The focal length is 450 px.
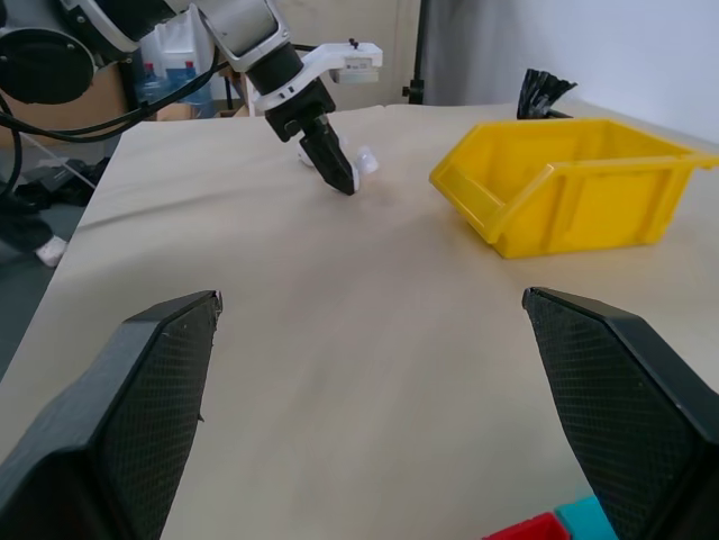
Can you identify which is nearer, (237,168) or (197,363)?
(197,363)

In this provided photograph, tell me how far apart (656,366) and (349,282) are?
25.6 cm

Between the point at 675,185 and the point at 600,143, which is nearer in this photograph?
the point at 675,185

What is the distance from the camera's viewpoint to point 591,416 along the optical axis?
0.249 feet

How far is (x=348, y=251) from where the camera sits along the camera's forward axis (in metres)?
0.35

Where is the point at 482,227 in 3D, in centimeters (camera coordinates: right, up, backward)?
(9.7, 3.0, -33.5)

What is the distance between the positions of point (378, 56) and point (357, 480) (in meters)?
0.36

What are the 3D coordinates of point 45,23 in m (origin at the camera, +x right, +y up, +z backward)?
(-0.206, 0.164, -0.295)

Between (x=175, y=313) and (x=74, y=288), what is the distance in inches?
10.86

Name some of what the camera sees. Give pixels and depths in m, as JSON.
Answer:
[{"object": "bin", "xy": [573, 187], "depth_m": 0.317}]

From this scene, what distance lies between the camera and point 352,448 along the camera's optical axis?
203 millimetres

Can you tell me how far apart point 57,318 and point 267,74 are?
0.24m

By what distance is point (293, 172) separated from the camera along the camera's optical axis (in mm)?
502

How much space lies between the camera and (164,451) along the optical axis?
7.0 cm

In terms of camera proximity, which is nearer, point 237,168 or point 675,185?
point 675,185

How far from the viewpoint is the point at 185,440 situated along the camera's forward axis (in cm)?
7.9

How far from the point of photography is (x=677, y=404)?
0.06m

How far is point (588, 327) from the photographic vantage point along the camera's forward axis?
0.08m
